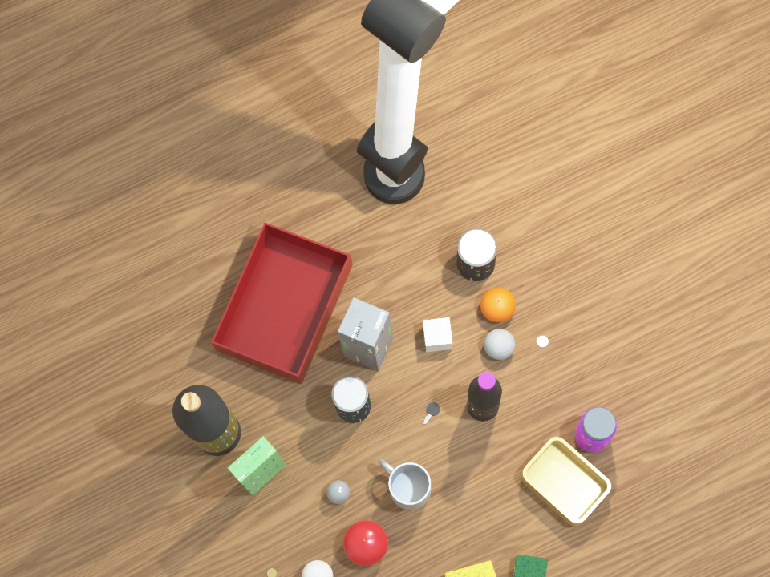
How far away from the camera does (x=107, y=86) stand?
9.535 feet

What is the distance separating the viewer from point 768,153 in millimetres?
2816

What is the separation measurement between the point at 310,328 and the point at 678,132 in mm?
822

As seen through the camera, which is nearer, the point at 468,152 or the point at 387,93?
the point at 387,93

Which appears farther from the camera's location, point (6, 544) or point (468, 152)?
point (468, 152)

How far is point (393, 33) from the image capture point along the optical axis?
222.5 centimetres

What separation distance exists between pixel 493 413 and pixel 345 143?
623 mm

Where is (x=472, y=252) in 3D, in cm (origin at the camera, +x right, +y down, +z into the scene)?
(16.1, -6.6, 266.9)

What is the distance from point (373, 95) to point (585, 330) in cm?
63.3

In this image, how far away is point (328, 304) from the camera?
2696 millimetres

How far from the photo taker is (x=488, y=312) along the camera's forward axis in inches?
106.26

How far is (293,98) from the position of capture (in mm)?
2884

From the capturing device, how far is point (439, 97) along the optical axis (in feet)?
9.426

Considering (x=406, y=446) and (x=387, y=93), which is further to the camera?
(x=406, y=446)

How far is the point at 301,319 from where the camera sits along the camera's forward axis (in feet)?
9.048

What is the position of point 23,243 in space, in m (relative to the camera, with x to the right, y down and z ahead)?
(-0.709, -0.089, 2.823)

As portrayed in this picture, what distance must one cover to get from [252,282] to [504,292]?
48.9cm
